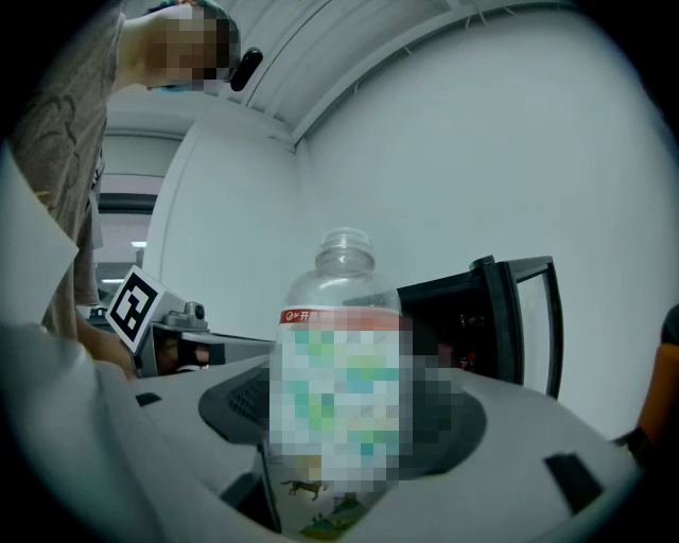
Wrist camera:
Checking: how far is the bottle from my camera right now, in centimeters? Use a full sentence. In camera coordinates, the bottle has a depth of 5.4 centimeters.
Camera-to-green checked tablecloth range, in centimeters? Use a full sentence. I can't answer that: there isn't a green checked tablecloth in the photo.
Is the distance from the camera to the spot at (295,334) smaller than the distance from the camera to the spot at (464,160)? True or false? true
